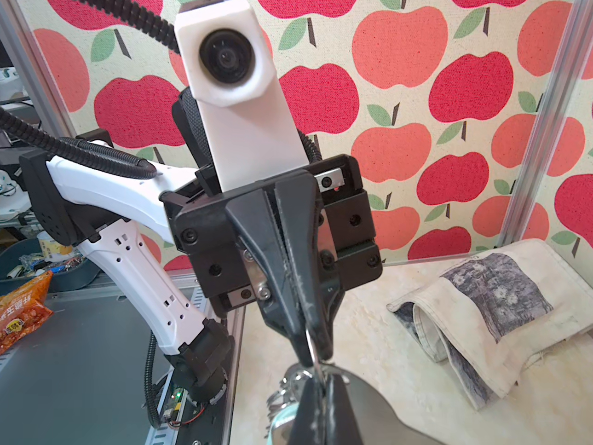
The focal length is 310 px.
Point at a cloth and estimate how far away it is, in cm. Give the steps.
Pixel: (512, 300)
Endpoints: (433, 360), (564, 261)
Apparent size = √((564 − 433)² + (360 − 261)²) = 164 px
Actual size ≈ 34.6 cm
Depth = focal length × actual size / apparent size = 310 × 34.6 / 164 = 65.4 cm
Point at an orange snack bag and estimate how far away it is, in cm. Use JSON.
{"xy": [21, 312], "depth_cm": 65.4}
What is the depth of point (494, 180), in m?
0.776
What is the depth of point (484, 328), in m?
0.555
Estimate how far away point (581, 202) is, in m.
0.653
